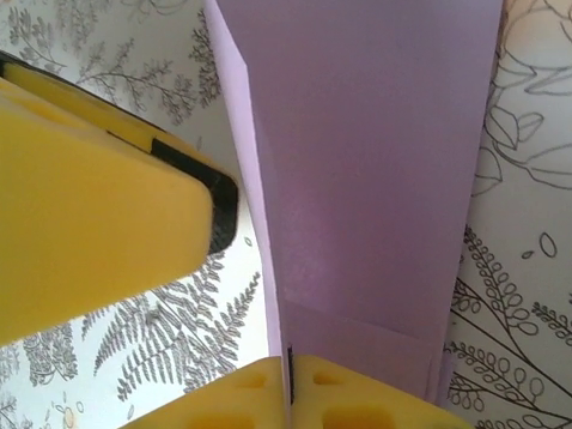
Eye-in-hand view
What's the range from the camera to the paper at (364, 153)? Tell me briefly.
Estimated at 11.0 centimeters.
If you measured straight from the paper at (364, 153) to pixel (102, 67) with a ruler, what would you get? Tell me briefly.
Best guess: 15.2 centimeters.
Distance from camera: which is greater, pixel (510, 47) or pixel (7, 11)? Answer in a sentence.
That's pixel (7, 11).
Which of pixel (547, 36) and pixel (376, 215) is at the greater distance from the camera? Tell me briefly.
Probably pixel (376, 215).
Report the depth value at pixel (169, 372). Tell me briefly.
16.5 centimeters from the camera.
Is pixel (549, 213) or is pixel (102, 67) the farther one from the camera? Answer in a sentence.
The farther one is pixel (102, 67).
